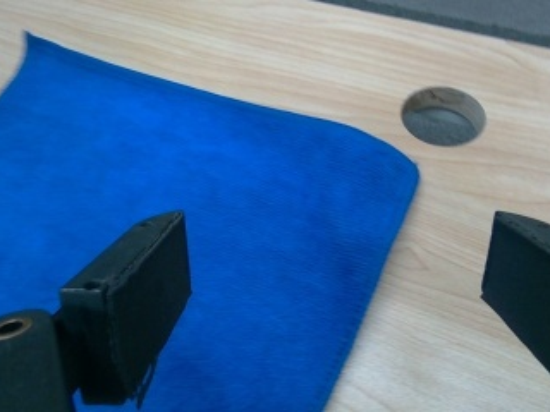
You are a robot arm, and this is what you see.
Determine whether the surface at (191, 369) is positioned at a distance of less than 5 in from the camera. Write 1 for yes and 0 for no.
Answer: 0
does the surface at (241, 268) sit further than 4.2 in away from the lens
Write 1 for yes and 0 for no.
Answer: 1
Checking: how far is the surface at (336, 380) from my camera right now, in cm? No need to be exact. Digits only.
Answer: 16
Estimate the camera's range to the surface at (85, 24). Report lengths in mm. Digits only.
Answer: 329
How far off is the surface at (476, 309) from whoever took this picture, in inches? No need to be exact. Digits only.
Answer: 6
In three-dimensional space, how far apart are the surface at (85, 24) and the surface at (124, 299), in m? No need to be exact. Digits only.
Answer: 0.34
